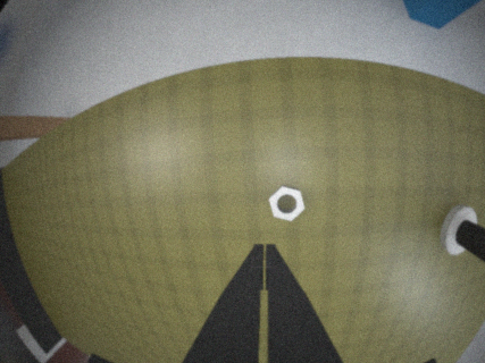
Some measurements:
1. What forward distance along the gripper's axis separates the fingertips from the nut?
4.8 in
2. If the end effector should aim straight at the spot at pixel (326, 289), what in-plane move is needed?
3.8 in to the right, then 6.0 in down
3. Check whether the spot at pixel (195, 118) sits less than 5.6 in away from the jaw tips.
No
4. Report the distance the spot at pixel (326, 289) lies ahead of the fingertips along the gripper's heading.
4.5 in
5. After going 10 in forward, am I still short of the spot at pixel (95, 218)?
No
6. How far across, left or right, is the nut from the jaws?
1.0 in to the right
